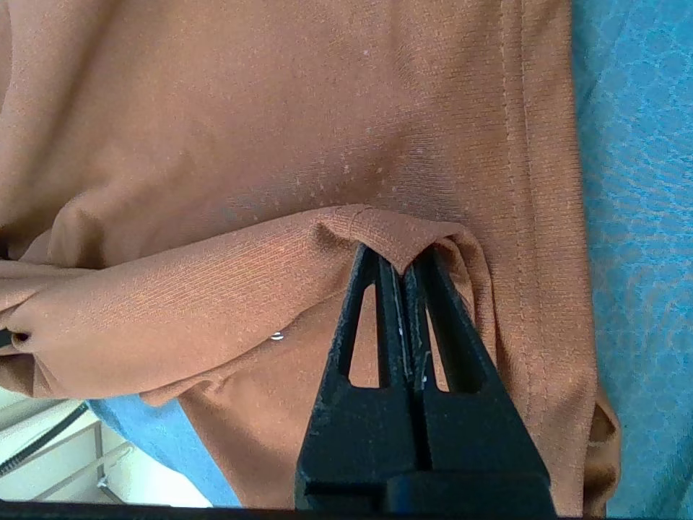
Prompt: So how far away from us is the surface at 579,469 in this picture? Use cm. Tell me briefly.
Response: The surface at 579,469 appears at a camera distance of 14.3 cm.

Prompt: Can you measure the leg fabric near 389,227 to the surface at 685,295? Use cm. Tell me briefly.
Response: The straight-line distance between the leg fabric near 389,227 and the surface at 685,295 is 9.5 cm.

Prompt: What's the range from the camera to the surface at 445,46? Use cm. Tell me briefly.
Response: The surface at 445,46 has a depth from the camera of 13.7 cm.

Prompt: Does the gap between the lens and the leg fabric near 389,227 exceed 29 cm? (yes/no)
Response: no

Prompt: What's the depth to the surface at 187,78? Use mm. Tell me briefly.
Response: The range from the camera to the surface at 187,78 is 194 mm.

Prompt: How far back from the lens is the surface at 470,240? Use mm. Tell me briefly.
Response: From the lens, the surface at 470,240 is about 133 mm away.

